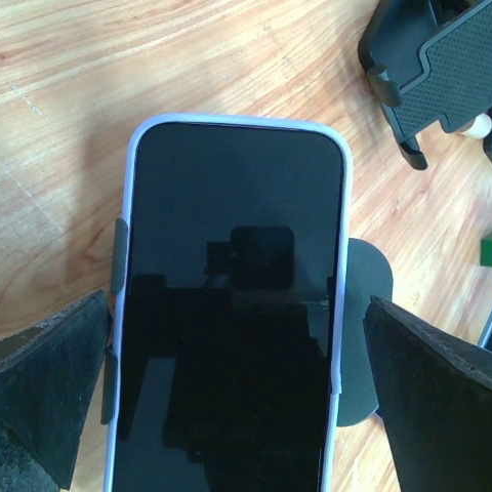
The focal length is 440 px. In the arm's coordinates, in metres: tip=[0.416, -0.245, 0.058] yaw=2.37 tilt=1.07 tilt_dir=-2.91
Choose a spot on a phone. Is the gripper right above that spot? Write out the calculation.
Phone: at (231, 299)
Where the gripper would land: (236, 302)
Offset right in the picture ≈ -0.008 m
Offset up in the picture ≈ 0.002 m
Picture right, in the arm's axes = (cos(yaw), sin(yaw)) = (cos(2.37), sin(2.37)) = (-0.717, 0.697)
Picture up, in the arm's axes = (-sin(yaw), cos(yaw)) = (-0.697, -0.717)
Move = offset right × picture right + offset up × picture up = -0.008 × (-0.717, 0.697) + 0.002 × (-0.697, -0.717) = (0.004, -0.007) m
Goal = tip + move = (0.416, -0.245) + (0.004, -0.007) = (0.420, -0.252) m
Distance to move = √(0.004² + (-0.007)²) = 0.008 m
Lined up (within 0.02 m)? 0.008 < 0.02, so yes
